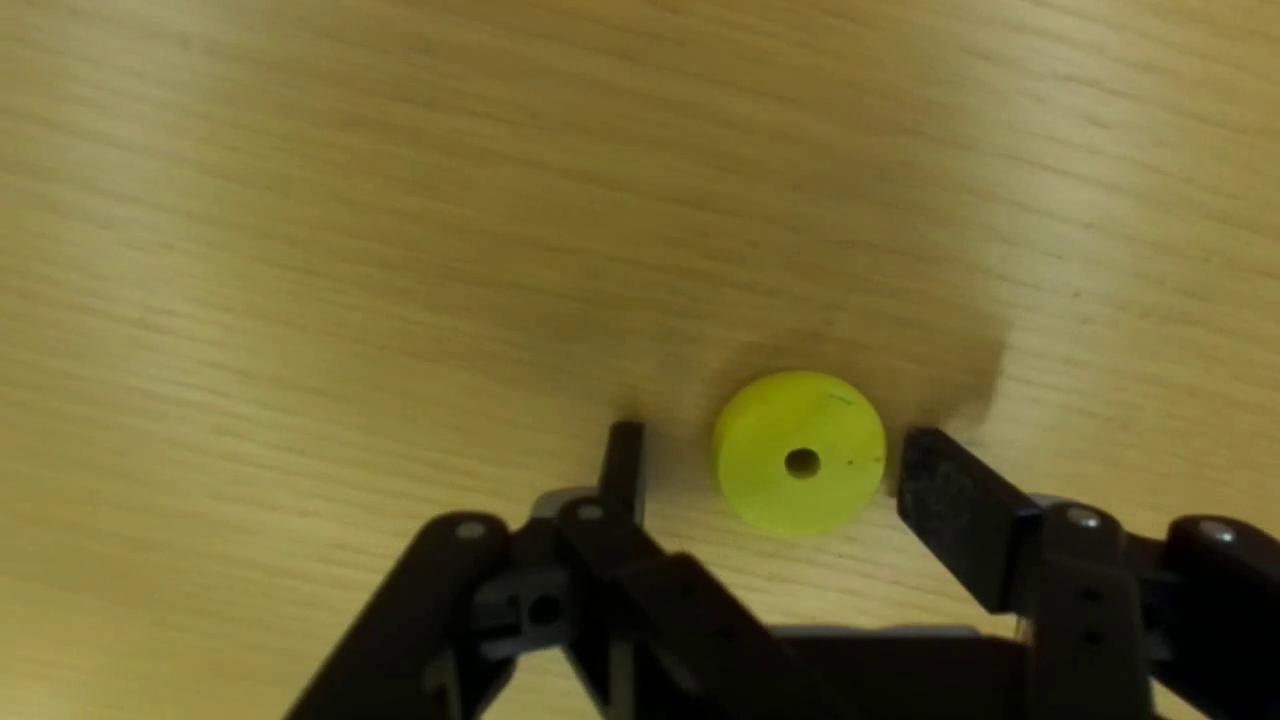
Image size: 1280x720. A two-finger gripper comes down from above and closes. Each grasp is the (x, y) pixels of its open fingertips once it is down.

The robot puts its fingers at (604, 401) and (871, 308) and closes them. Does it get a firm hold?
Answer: No

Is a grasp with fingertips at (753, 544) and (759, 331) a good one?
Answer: Yes

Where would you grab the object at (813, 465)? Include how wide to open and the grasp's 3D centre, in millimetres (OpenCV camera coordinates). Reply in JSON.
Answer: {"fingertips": [[669, 480], [929, 403]], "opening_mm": 59, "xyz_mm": [34, 18, 162]}

